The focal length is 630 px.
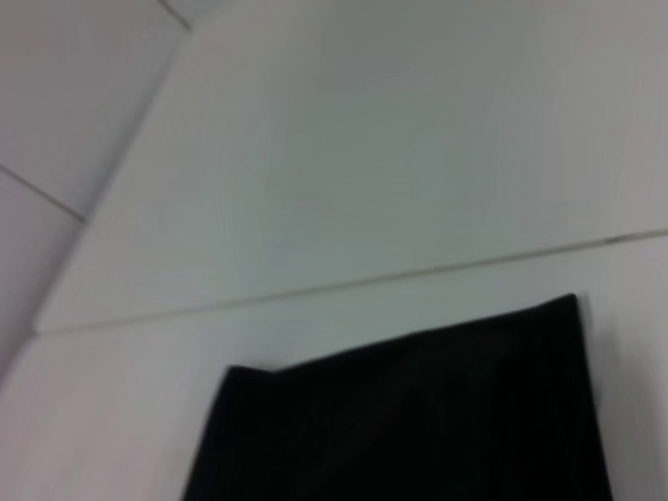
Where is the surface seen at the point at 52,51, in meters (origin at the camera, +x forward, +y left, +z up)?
(0.883, 0.398, 0.278)

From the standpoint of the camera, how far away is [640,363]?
0.315 metres

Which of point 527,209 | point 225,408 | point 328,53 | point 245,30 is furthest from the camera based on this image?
point 245,30

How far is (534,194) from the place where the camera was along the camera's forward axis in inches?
16.33

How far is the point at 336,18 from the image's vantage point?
74.7 cm

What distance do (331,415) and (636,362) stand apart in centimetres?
18.8

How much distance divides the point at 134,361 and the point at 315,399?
248mm

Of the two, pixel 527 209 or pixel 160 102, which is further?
pixel 160 102

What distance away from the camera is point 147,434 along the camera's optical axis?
52.4cm

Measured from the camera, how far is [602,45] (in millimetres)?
451

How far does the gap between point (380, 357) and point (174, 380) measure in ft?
0.709

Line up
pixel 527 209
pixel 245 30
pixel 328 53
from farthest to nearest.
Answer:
1. pixel 245 30
2. pixel 328 53
3. pixel 527 209

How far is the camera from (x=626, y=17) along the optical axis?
0.451m

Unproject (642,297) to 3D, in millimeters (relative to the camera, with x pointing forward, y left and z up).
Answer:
(332, -157, -24)

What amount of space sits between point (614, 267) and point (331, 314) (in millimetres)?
201

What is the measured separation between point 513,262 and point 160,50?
80.5 centimetres

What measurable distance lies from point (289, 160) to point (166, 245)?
0.575ft

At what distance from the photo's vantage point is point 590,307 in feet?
1.140

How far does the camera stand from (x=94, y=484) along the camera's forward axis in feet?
1.740

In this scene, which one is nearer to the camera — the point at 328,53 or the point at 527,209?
the point at 527,209

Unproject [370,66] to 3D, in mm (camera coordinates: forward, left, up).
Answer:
(638, -30, 188)

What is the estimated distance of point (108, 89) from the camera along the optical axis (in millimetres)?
944

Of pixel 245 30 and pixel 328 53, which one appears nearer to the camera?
pixel 328 53
